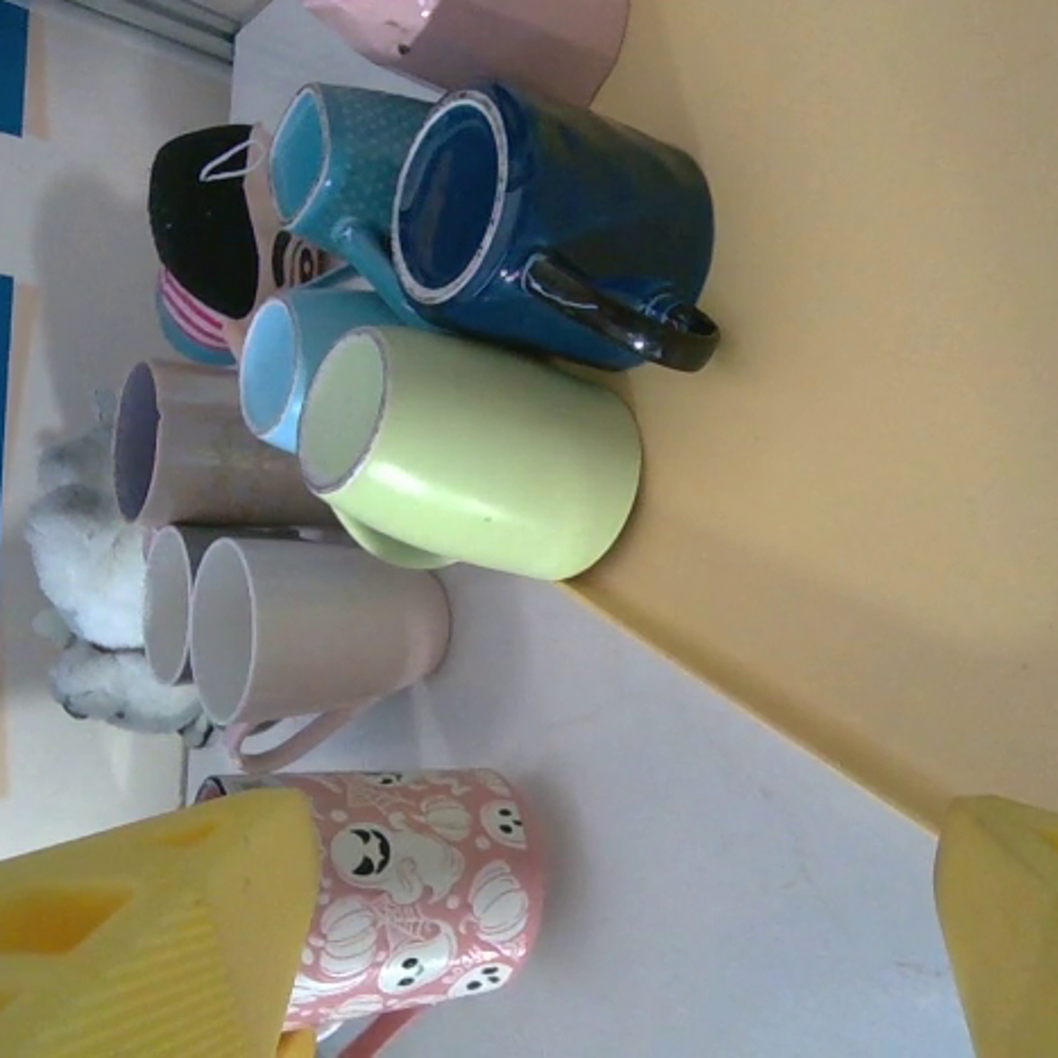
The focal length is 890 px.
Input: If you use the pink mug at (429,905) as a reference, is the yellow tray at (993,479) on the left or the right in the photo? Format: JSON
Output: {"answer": "right"}
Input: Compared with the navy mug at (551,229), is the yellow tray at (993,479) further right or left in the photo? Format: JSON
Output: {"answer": "right"}
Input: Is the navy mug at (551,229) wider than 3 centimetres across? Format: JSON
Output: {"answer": true}
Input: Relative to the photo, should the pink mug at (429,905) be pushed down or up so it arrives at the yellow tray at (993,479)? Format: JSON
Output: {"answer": "up"}
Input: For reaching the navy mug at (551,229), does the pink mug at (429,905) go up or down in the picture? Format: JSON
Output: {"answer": "up"}
